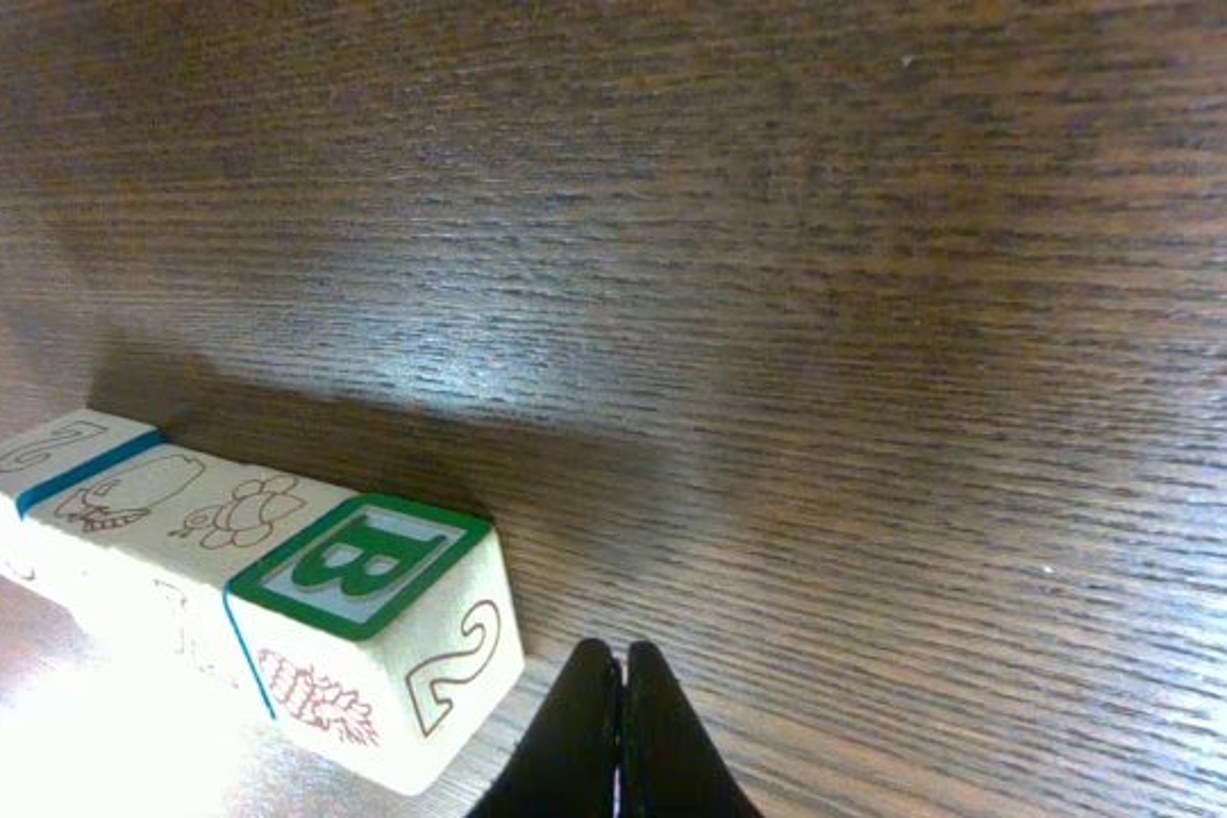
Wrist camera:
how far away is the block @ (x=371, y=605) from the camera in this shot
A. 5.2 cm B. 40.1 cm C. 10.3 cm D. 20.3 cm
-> C
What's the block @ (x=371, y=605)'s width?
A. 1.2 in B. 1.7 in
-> B
